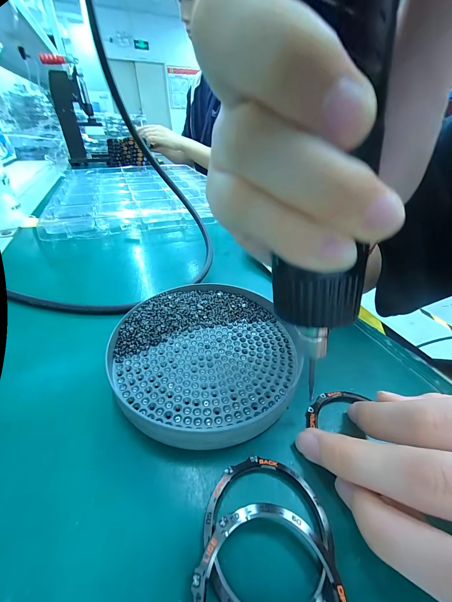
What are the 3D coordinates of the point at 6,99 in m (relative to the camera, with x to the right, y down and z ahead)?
(-1.640, -1.509, 1.807)

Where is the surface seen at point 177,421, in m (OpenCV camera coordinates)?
(-0.023, 0.058, 0.117)

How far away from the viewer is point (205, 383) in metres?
0.133

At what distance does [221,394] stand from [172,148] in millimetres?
910

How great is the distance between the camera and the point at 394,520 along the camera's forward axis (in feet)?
0.248

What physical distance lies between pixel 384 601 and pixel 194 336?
13.4 centimetres

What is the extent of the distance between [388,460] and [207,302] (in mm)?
133

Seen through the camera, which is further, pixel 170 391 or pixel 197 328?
pixel 197 328

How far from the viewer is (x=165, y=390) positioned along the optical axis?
0.130 m

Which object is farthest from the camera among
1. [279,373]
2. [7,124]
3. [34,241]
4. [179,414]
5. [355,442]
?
[7,124]

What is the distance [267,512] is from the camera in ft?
0.292

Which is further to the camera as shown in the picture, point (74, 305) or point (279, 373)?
point (74, 305)

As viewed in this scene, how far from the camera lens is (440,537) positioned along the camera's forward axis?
2.66 inches

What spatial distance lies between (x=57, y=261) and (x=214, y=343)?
1.080 feet

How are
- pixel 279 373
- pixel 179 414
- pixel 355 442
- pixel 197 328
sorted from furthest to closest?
pixel 197 328
pixel 279 373
pixel 179 414
pixel 355 442

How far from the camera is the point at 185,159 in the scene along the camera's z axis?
2.848 feet

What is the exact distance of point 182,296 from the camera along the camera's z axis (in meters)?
0.184

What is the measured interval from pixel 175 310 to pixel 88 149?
1.204m

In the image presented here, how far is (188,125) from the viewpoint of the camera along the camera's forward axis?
3.656 feet

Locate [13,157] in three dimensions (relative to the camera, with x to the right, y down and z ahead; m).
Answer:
(-0.603, -0.407, 0.687)

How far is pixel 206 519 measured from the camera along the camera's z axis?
9.2cm

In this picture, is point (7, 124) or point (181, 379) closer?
point (181, 379)
